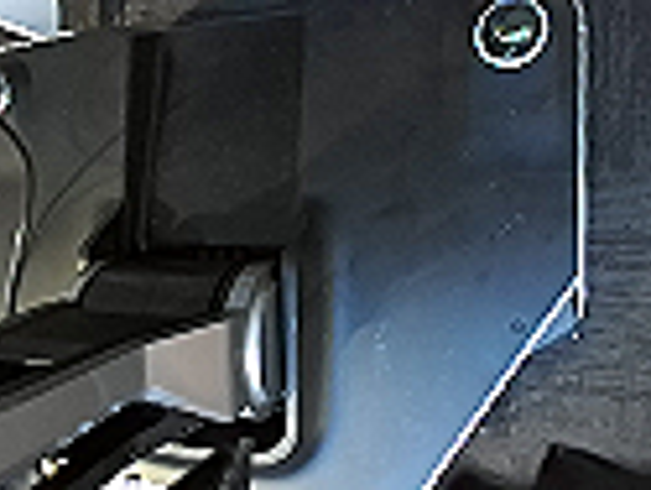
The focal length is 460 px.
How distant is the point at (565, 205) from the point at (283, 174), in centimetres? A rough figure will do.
About 25 cm apart.
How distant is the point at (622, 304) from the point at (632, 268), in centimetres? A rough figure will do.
About 5 cm apart.
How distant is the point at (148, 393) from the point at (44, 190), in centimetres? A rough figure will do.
About 35 cm apart.
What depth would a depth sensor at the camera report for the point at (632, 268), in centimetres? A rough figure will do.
Looks like 61 cm.
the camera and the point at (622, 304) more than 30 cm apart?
Yes
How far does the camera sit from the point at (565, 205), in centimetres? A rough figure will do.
36 cm, roughly.
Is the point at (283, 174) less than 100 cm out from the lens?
Yes
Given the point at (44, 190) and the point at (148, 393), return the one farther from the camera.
The point at (44, 190) is farther.
